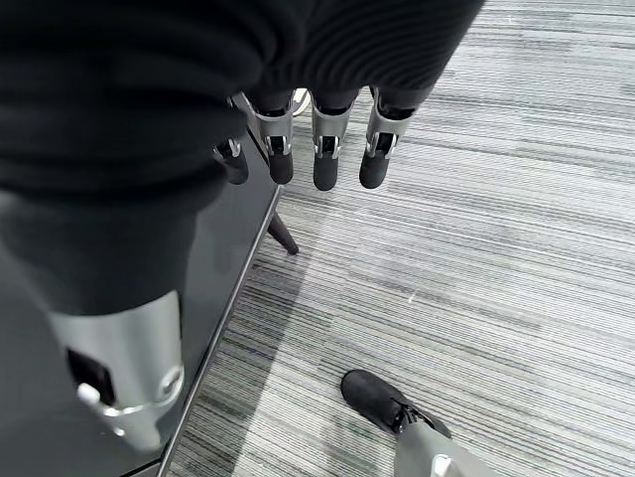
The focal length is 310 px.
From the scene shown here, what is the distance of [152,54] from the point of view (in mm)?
47

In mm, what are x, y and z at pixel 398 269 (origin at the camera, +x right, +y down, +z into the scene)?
(185, 32, 602)

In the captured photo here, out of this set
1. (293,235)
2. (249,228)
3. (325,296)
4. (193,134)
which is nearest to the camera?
(193,134)

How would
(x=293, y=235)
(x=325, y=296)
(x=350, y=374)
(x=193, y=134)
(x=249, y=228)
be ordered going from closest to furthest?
(x=193, y=134)
(x=249, y=228)
(x=350, y=374)
(x=325, y=296)
(x=293, y=235)

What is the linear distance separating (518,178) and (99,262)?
72.8 cm

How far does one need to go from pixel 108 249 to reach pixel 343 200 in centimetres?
64.8

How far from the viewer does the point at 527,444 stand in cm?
46.7

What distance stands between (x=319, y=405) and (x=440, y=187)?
1.586ft

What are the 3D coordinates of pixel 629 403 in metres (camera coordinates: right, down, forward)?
(0.485, 0.224, 0.453)

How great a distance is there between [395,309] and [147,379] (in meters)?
0.547

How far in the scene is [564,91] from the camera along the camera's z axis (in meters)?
0.647

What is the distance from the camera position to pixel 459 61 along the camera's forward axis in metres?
0.735

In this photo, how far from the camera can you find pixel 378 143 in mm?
139

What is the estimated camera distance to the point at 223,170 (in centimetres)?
7.0

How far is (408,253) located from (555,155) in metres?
0.341

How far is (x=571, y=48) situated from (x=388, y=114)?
0.889 meters

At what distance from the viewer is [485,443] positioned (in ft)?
1.572

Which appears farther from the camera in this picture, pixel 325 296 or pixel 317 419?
pixel 325 296

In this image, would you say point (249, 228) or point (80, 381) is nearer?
point (80, 381)

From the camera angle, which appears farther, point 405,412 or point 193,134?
point 405,412

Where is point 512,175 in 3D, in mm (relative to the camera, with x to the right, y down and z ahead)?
(410, -151, 613)

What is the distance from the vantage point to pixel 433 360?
535 mm

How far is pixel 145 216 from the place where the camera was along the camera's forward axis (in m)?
0.062
